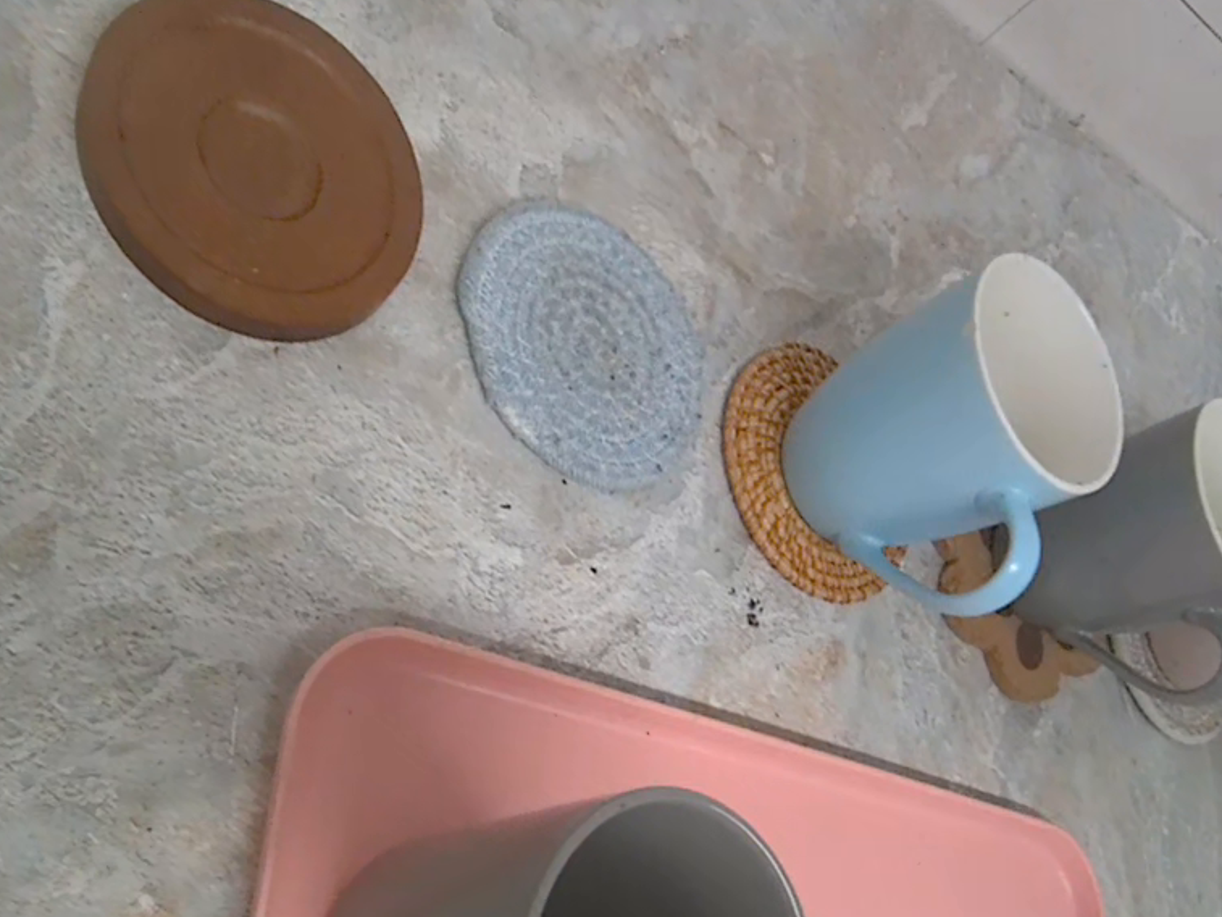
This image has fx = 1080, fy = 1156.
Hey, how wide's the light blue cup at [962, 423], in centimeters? About 8.6 cm across.
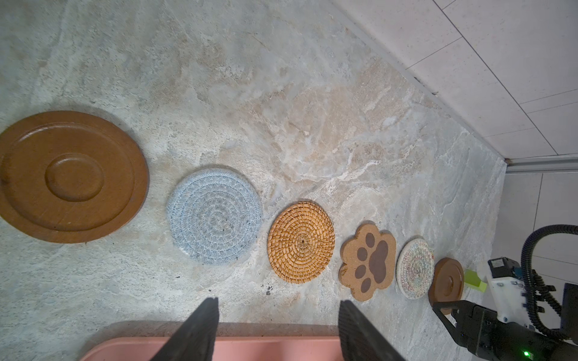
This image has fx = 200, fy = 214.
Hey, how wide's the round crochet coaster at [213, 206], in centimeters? About 10.0 cm across.
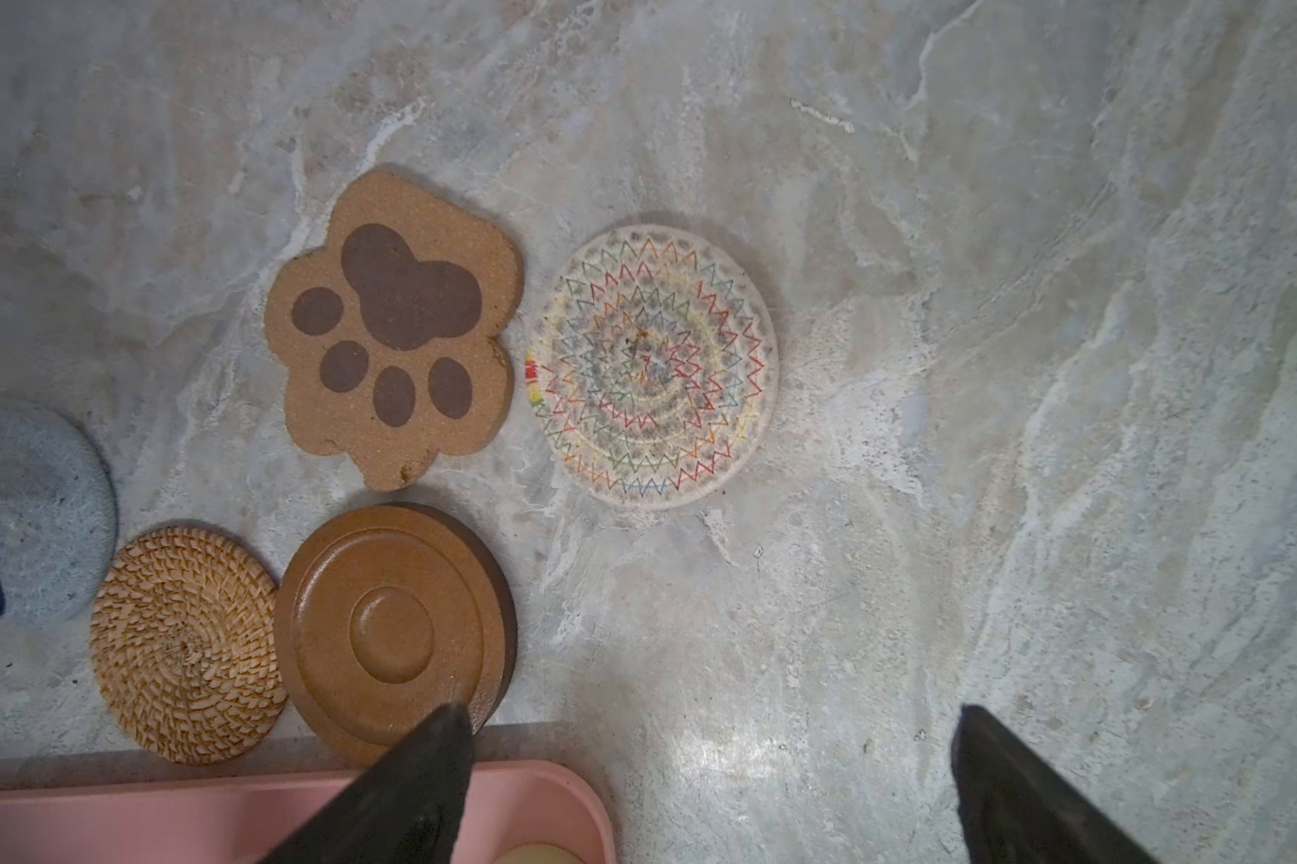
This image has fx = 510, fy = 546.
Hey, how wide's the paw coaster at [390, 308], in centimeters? About 12.2 cm across.
